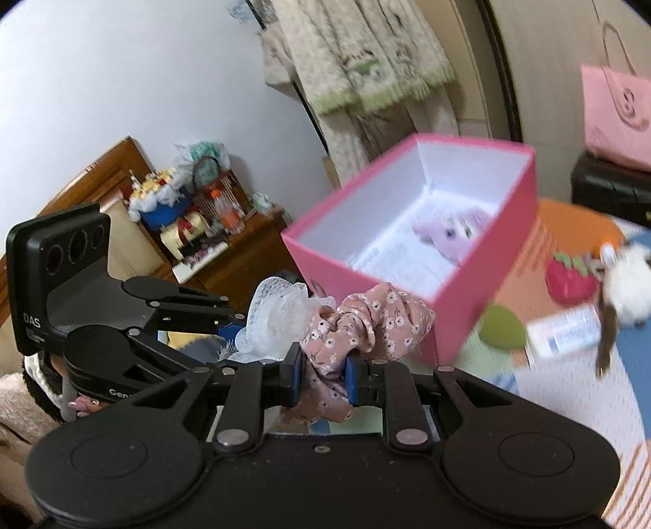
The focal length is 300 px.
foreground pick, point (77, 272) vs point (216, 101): Point (77, 272)
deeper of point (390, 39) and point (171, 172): Point (171, 172)
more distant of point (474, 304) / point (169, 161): Point (169, 161)
